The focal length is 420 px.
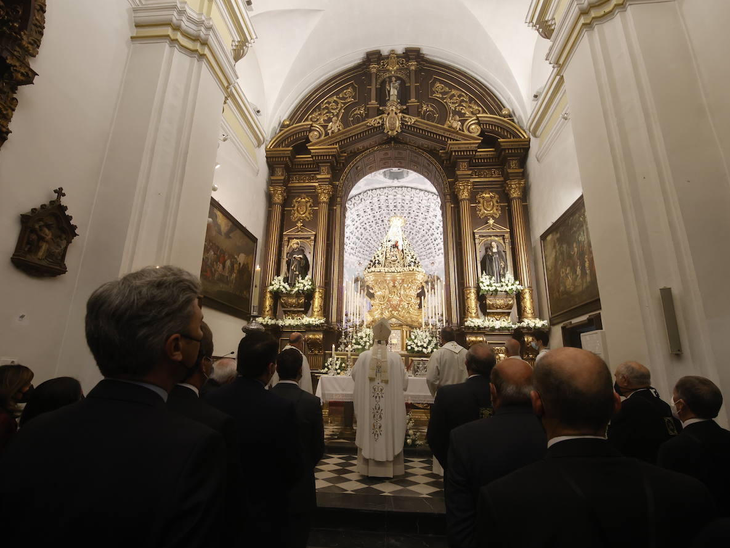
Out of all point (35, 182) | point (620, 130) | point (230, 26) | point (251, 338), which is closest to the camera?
point (251, 338)

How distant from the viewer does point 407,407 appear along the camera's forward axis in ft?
24.7

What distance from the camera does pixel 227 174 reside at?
8.41 metres

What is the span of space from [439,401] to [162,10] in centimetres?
540

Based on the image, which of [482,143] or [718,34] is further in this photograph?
[482,143]

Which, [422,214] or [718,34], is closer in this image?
[718,34]

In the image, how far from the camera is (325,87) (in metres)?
11.7

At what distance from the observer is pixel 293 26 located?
1038cm

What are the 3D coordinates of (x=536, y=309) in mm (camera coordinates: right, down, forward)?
(3753, 785, 9434)

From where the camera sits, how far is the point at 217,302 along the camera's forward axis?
7452 millimetres

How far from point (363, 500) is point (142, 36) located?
5.63m

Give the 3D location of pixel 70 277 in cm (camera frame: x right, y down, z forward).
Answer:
(-290, 3, 410)

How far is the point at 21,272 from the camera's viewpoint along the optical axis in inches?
140

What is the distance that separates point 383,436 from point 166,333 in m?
4.20

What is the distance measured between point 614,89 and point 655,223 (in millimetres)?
1550

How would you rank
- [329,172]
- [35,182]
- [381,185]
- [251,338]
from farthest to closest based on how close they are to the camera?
1. [381,185]
2. [329,172]
3. [35,182]
4. [251,338]

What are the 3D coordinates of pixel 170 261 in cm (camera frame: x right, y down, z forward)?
(-211, -13, 455)

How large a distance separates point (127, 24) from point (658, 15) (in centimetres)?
589

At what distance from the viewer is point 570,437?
45.4 inches

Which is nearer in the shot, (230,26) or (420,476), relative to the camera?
(420,476)

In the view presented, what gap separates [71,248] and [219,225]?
3626 mm

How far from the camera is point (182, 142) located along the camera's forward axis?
194 inches

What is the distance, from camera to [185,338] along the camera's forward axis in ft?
3.71
